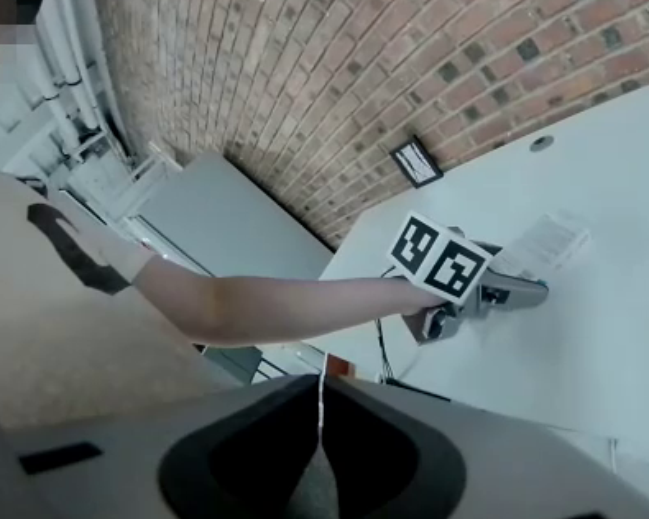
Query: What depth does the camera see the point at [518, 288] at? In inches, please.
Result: ~9.7 in
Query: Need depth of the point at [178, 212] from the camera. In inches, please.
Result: ~40.8 in
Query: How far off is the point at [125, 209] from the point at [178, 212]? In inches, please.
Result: ~32.3 in
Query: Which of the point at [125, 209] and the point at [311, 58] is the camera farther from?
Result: The point at [125, 209]
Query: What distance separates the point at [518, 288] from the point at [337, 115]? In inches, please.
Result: ~29.1 in
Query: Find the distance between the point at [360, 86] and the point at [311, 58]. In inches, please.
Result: ~6.8 in
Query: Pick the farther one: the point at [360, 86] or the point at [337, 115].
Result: The point at [337, 115]
